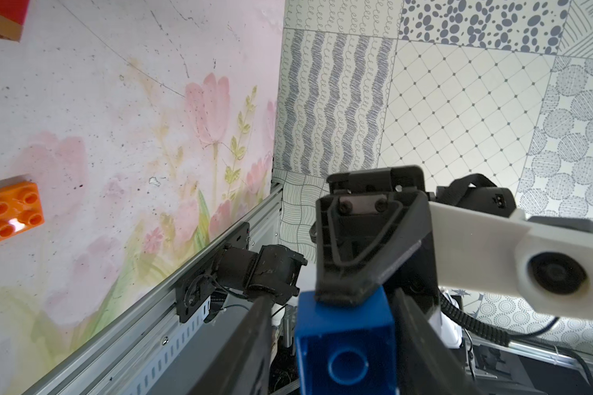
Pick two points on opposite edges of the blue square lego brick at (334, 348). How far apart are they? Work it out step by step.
Actual span ≈ 3.0 cm
Edges: (297, 350), (395, 346)
Span in the image = √((395 − 297)² + (350 − 346)²) = 98 px
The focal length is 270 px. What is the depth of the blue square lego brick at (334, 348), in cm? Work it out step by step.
Distance = focal length × actual span ÷ span in the image = 270 × 3.0 ÷ 98 = 8.3 cm
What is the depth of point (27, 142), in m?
0.194
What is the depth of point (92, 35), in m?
0.224
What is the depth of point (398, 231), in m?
0.124
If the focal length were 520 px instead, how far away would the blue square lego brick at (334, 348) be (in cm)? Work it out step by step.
Distance = focal length × actual span ÷ span in the image = 520 × 3.0 ÷ 98 = 15.9 cm
